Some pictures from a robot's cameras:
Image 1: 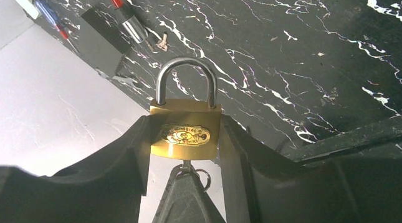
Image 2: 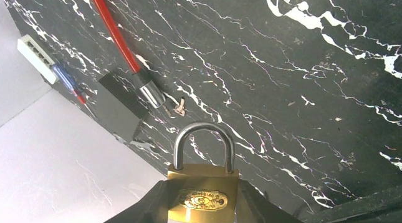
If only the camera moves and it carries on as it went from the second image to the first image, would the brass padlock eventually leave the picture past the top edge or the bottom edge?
The top edge
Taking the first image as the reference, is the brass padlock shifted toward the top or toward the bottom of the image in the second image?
Toward the bottom
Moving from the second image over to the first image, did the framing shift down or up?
Down
